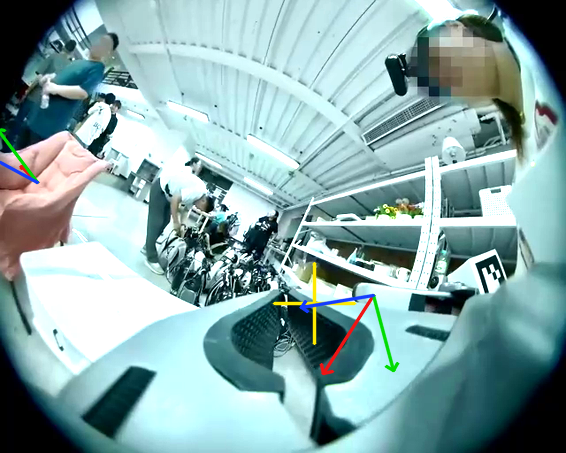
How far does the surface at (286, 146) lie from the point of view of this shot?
About 2.58 meters

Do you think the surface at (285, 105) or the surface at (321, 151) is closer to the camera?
The surface at (285, 105)

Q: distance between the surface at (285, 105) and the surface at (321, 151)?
About 1.04 meters

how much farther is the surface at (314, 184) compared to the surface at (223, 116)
About 1.19 meters

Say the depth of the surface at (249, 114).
About 2.04 meters

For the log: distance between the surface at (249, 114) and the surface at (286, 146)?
About 0.98 meters

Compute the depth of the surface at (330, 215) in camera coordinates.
About 2.44 meters

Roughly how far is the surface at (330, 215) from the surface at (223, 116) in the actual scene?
About 3.08 meters

